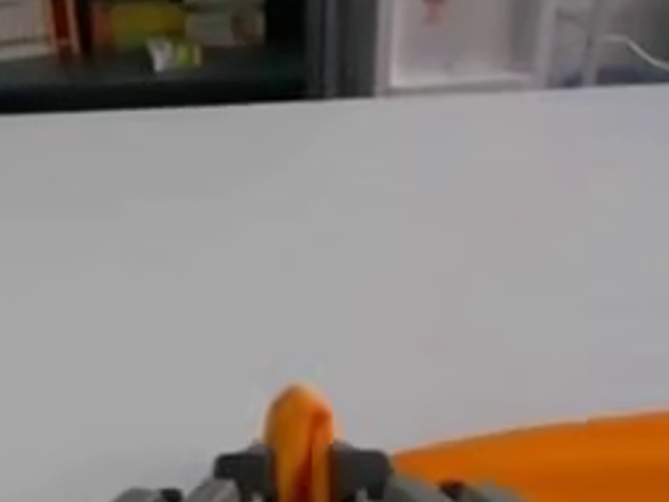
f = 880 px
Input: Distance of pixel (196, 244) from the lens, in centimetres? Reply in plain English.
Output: In this image, the depth of pixel (196, 244) is roughly 32.4 centimetres.
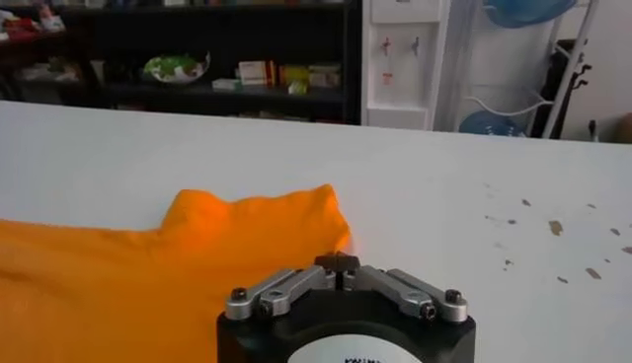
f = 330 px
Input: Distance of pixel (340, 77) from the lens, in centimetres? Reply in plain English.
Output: In this image, the depth of pixel (340, 77) is roughly 154.9 centimetres.
